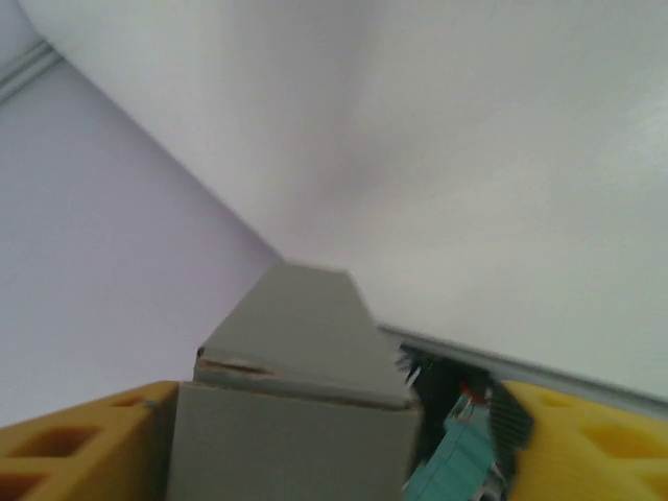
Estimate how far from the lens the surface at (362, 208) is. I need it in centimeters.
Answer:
34.8 cm
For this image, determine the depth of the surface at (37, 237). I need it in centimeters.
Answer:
63.0 cm
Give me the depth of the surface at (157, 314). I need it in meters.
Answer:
0.698 m
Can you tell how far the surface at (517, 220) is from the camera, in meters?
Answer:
0.223 m
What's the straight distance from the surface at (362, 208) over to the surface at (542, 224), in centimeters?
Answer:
16.2 cm
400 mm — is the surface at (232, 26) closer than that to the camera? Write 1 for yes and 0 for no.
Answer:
1
